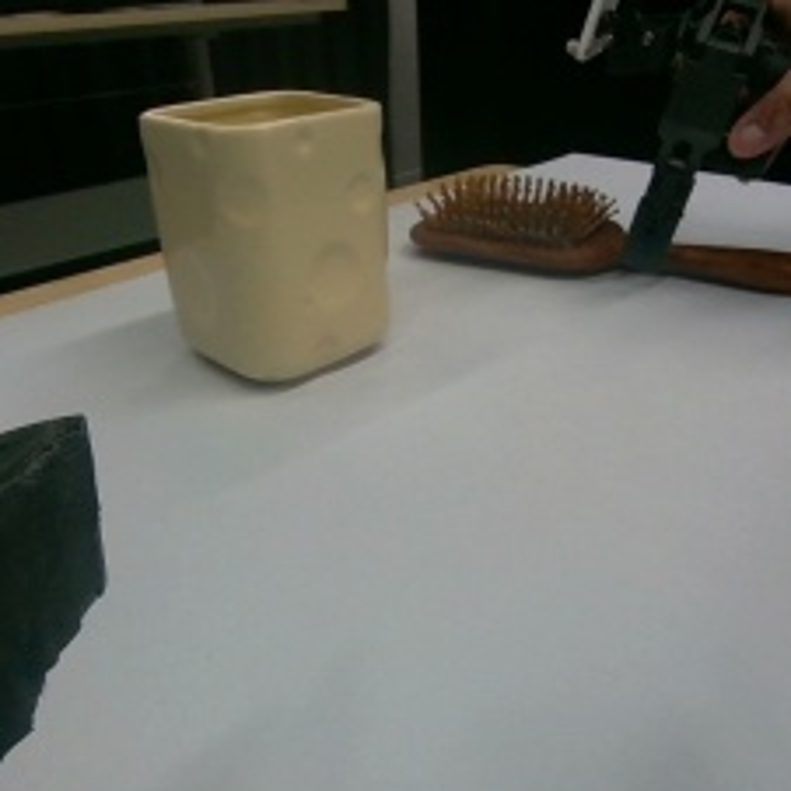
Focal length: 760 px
Suppose a robot must pull the cup, not push it, so it lines up with the image centre. Which side of the cup should the gripper hold, left or right? Return JSON.
Answer:
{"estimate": "right"}
If the cup slid sideways at a constant speed, which way, right or left, would get it out of the photo later? Return JSON.
Answer:
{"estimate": "right"}
